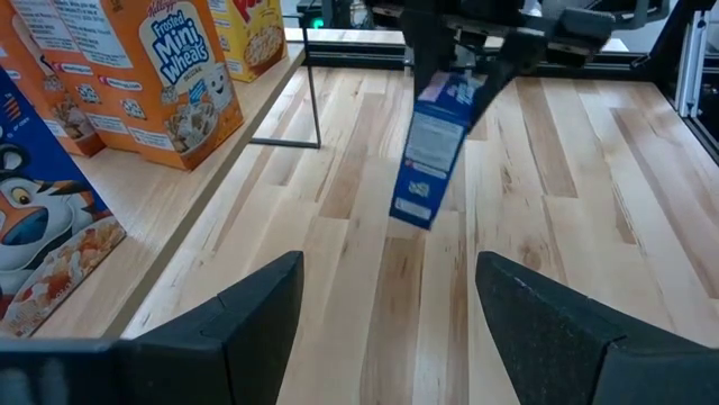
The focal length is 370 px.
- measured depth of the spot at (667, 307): 33.3 cm
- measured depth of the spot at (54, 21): 21.0 cm
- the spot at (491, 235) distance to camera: 40.0 cm
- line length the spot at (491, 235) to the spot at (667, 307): 16.7 cm
